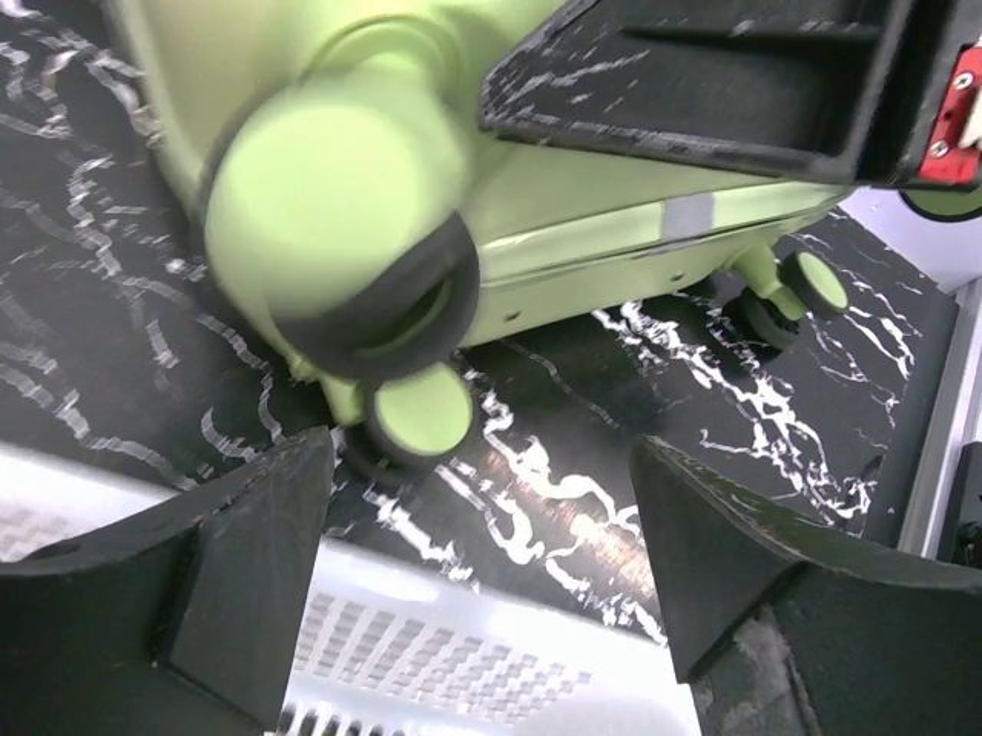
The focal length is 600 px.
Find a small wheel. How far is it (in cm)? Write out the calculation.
Pixel: (778, 330)
Endpoints: (738, 298), (792, 342)
Size in pixels = √((792 - 738)² + (342 - 298)²) = 70 px
Real size ≈ 4.8 cm
Distance = focal length · real size / size in pixels = 600 · 4.8 / 70 = 41.1 cm
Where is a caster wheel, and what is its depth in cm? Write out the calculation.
Pixel: (809, 276)
Endpoints: (788, 255), (843, 313)
Size in pixels = √((843 - 788)² + (313 - 255)²) = 80 px
Real size ≈ 5.2 cm
Distance = focal length · real size / size in pixels = 600 · 5.2 / 80 = 39.0 cm
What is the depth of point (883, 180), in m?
0.106
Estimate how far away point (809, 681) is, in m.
0.070
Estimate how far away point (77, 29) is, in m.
0.372
